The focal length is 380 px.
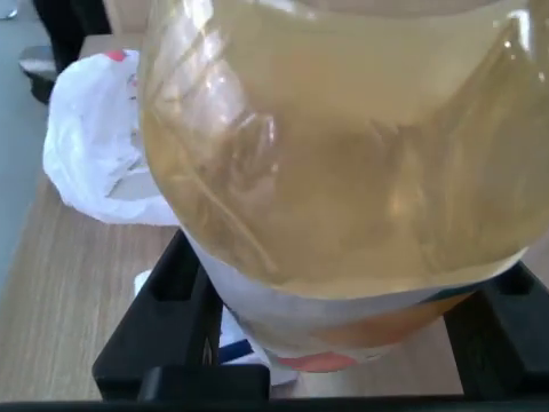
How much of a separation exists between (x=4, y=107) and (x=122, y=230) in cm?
191.7

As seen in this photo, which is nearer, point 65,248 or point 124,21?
point 65,248

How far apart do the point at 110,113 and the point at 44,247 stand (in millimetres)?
150

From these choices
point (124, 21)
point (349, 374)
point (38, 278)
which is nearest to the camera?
point (349, 374)

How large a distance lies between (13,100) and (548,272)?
2.263 meters

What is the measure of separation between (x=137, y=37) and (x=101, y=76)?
0.407 metres

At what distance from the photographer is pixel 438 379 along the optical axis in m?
0.284

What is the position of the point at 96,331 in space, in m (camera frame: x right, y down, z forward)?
(-0.142, 0.101, 0.307)

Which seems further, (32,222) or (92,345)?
(32,222)

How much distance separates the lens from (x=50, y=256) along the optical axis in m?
0.360

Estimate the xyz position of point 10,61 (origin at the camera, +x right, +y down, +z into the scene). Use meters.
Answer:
(-1.454, -0.802, 2.130)

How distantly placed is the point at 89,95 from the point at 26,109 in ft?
5.920

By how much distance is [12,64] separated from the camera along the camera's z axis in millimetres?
2096

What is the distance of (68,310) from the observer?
321mm

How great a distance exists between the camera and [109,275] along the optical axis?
13.65 inches

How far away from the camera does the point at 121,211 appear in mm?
323

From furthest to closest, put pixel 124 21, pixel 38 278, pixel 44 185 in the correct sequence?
pixel 124 21 > pixel 44 185 > pixel 38 278

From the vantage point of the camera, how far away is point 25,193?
56.72 inches

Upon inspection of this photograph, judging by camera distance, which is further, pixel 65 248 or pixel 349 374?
pixel 65 248

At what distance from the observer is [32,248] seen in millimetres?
366

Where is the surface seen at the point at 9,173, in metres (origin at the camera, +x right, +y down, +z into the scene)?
(-1.039, -0.129, 1.519)

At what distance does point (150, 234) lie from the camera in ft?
1.257

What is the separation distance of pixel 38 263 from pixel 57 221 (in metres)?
0.054
